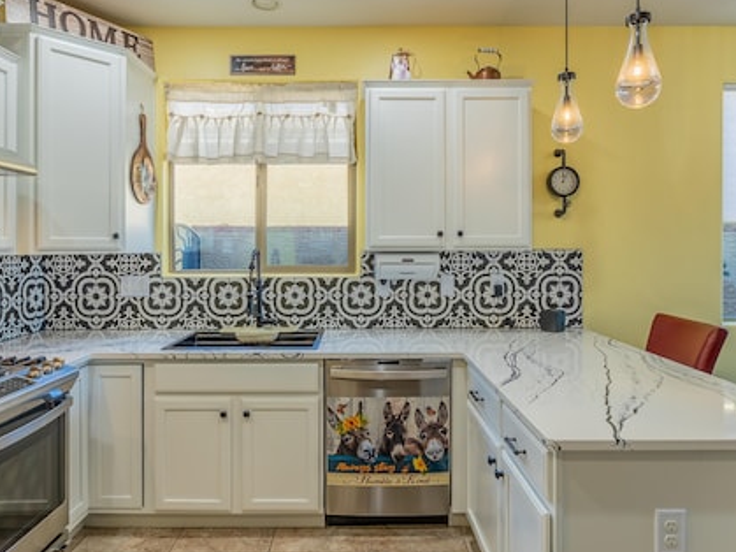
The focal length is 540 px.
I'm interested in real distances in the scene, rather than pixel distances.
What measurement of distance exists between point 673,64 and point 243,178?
2.67 meters

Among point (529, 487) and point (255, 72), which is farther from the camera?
point (255, 72)

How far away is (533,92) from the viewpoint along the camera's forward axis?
328cm

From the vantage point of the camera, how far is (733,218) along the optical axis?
11.3ft

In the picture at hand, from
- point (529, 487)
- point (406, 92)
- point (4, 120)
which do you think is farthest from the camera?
point (406, 92)

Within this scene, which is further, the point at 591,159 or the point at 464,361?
the point at 591,159

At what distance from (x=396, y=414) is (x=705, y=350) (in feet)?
4.61

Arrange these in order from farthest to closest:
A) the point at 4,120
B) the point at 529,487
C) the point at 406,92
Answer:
the point at 406,92
the point at 4,120
the point at 529,487

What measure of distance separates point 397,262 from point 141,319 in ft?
5.17

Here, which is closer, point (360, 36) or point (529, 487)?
point (529, 487)

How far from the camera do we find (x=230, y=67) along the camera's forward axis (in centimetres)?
318

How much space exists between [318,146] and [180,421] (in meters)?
1.73

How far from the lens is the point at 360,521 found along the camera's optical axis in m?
2.69

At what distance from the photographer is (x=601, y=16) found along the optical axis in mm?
3190

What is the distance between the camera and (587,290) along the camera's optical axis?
3.36 meters

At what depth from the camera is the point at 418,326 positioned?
129 inches

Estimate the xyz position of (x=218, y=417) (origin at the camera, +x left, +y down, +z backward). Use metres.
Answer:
(0.73, 0.69, -2.55)

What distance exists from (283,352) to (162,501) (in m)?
0.95

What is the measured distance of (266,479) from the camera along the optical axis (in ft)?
8.46

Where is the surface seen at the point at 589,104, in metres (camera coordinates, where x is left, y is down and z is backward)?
(-1.31, -1.02, -3.34)

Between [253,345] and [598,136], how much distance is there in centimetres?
238

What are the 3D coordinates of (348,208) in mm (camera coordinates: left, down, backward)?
(128, -415, -3313)

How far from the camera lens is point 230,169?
3.26 metres
